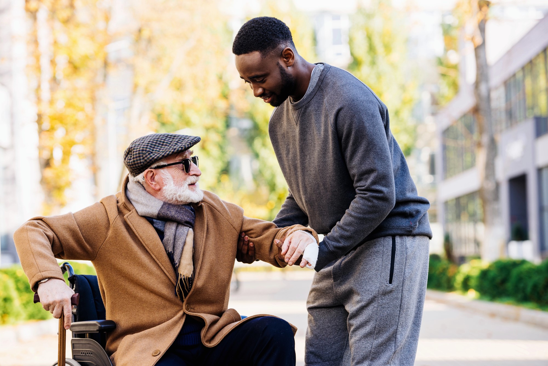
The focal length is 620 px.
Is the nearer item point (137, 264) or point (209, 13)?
point (137, 264)

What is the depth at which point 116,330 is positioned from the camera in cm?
295

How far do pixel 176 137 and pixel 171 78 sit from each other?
16.0 meters

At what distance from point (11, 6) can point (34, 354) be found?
39.3 feet

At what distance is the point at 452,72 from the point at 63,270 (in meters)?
16.1

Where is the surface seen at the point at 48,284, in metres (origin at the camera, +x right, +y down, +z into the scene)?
(-0.96, 0.43, 2.64)

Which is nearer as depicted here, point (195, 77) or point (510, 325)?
point (510, 325)

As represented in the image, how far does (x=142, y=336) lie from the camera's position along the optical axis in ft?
9.36

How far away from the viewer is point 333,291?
296 cm

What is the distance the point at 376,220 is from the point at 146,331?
1177mm

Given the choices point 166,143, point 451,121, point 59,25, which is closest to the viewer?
point 166,143

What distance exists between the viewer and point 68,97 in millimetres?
13148

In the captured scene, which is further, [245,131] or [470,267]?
[245,131]

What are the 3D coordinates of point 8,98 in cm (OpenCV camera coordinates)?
(-729, -233, 1702)

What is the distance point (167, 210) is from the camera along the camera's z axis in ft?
10.1

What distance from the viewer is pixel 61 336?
9.10 ft

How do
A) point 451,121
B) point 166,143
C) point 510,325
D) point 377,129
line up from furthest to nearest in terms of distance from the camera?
point 451,121 > point 510,325 > point 166,143 > point 377,129

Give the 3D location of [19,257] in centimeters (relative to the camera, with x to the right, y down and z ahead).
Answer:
(-112, 33, 273)

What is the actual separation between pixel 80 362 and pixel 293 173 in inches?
54.2

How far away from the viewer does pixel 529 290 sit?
9977 millimetres

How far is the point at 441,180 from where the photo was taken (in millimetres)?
37312

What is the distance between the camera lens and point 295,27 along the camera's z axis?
31.7 metres

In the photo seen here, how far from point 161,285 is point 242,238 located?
0.49 meters
